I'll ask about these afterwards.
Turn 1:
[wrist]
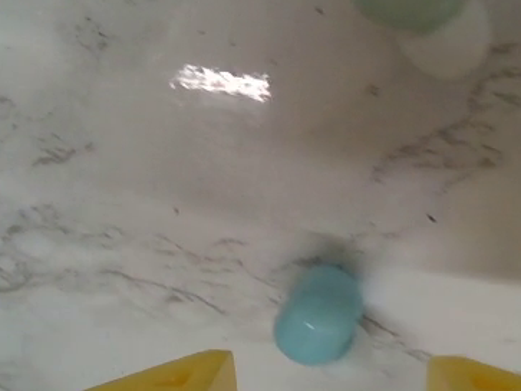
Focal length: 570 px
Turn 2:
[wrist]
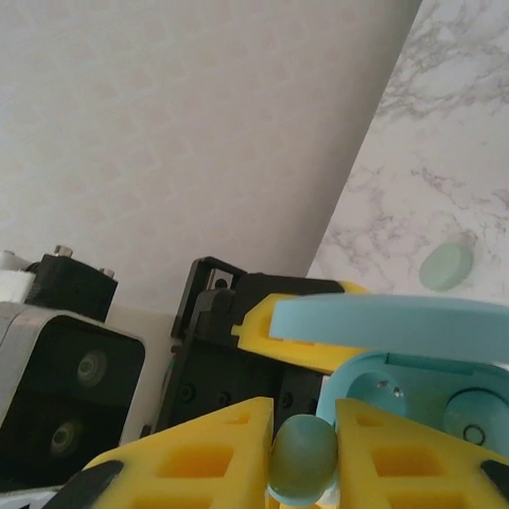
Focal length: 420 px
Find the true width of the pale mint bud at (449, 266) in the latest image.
around 7.0 cm
